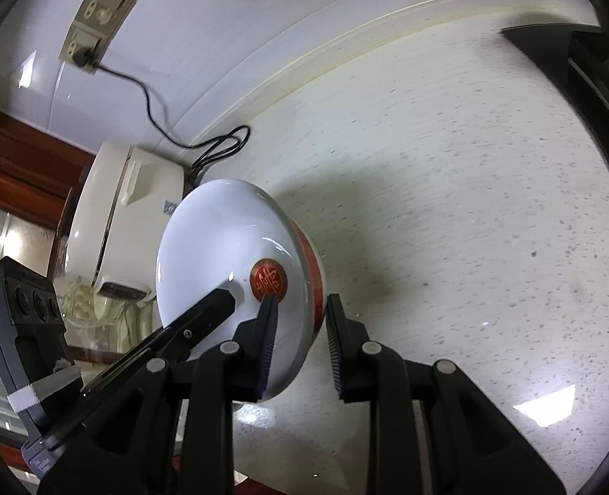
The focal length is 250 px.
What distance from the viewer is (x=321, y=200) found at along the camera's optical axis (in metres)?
0.257

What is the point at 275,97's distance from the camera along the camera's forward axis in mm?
353

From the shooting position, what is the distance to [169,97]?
323 mm

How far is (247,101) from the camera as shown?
356 millimetres

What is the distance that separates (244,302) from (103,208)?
27.3 cm

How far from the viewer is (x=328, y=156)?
26.6 centimetres

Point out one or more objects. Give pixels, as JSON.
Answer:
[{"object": "thin black cord", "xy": [149, 109]}, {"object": "wall socket", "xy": [85, 40]}]

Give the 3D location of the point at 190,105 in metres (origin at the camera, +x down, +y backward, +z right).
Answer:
(-0.250, -0.351, -0.200)

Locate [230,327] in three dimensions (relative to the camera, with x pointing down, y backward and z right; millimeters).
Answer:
(52, -152, -48)

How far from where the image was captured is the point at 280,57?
0.292 metres

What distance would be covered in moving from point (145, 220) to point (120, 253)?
62 mm

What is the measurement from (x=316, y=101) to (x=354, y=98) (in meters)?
0.064

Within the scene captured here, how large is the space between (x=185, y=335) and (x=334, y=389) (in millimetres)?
147

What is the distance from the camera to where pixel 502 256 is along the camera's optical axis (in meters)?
0.143

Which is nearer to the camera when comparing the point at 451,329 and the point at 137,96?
the point at 451,329

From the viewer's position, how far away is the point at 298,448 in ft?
0.635

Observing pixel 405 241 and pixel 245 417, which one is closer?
pixel 405 241

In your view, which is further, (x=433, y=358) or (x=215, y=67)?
(x=215, y=67)
